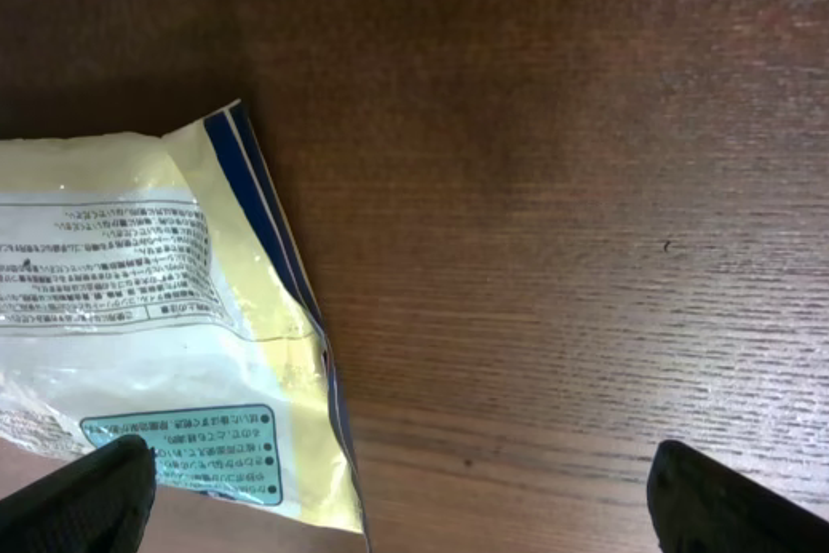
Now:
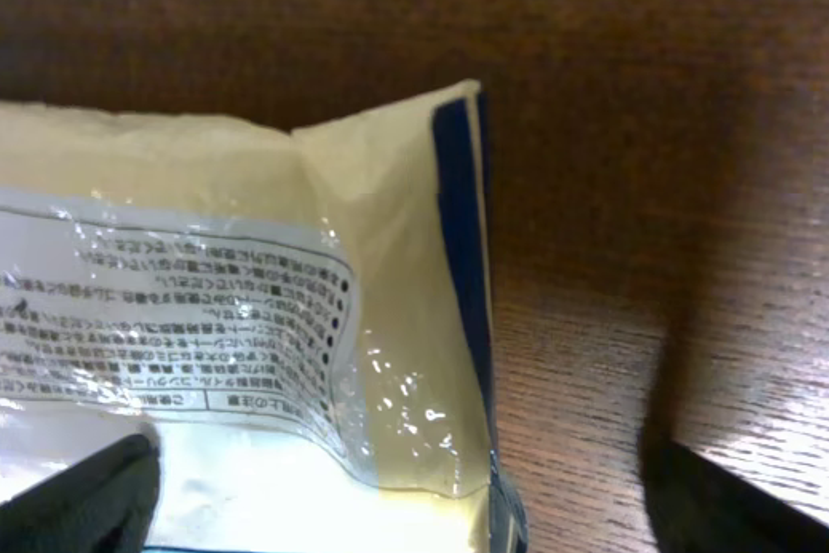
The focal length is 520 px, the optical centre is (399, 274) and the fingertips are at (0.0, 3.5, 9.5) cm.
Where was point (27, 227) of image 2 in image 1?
[22, 213]
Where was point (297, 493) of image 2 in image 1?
[217, 365]
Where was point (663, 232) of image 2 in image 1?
[402, 165]
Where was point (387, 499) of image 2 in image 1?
[263, 347]
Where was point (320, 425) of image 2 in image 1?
[219, 312]
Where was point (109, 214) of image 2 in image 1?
[69, 198]
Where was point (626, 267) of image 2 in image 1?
[389, 189]
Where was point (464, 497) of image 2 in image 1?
[305, 337]
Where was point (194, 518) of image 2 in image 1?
[157, 391]
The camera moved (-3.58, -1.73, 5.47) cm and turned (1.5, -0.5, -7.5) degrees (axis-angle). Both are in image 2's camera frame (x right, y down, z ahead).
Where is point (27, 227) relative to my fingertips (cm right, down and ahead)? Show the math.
Match in image 1: (22, 213)
Lens distortion: small
Without the rotation = (22, 213) rotated by (-1.5, 0.5, 7.5) degrees = (40, 179)
Parallax in y = 179 - 227 = -48 px
Pixels from centre = 179 - 274 = -95 px
Depth = (focal length × move down - pixels from centre × move ahead) / parallax = (520 × (-1.73) - (-95) × 5.47) / (-48) = (-899.6 - (-519.65)) / (-48) = -379.95 / (-48) = 7.9 cm
Right of the camera = (x - centre x) × depth / focal length = (27 - 399) × 7.9 / 520 = -5.7 cm
Down from the camera = (y - centre y) × depth / focal length = (227 - 274) × 7.9 / 520 = -0.7 cm
Offset = (right, down, depth) - fingertips = (-5.7, -0.7, 7.9) - (0.0, 3.5, 9.5) = (-5.7, -4.2, -1.6) cm
Between the fingers? no
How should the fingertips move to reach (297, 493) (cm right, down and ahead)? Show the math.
Match in image 1: (217, 365)
Lens distortion: small
Without the rotation = (217, 365) rotated by (-1.5, 0.5, 7.5) degrees = (210, 354)
Parallax in y = 354 - 493 = -139 px
Pixels from centre = 354 - 274 = 80 px
Depth = (focal length × move down - pixels from centre × move ahead) / parallax = (520 × (-1.73) - 80 × 5.47) / (-139) = (-899.6 - 437.6) / (-139) = -1337.2 / (-139) = 9.6 cm
Right of the camera = (x - centre x) × depth / focal length = (297 - 399) × 9.6 / 520 = -1.9 cm
Down from the camera = (y - centre y) × depth / focal length = (493 - 274) × 9.6 / 520 = 4.0 cm
Offset = (right, down, depth) - fingertips = (-1.9, 4.0, 9.6) - (0.0, 3.5, 9.5) = (-1.9, 0.5, 0.1) cm
Between the fingers? yes
